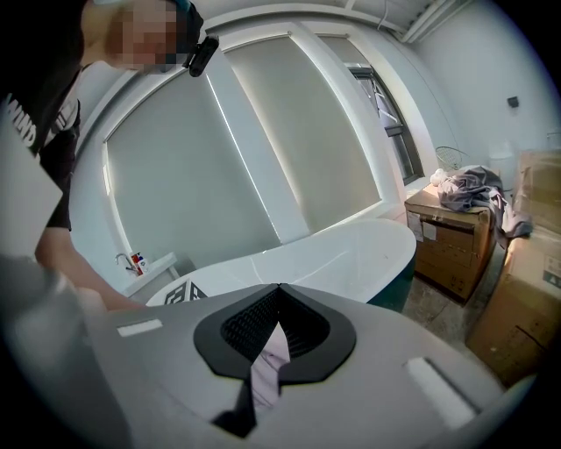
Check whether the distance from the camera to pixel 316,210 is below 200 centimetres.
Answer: yes
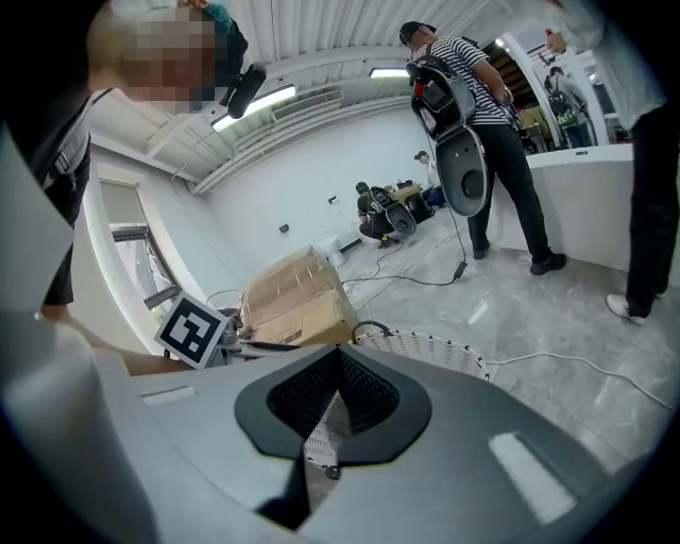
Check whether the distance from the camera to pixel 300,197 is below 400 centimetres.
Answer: yes
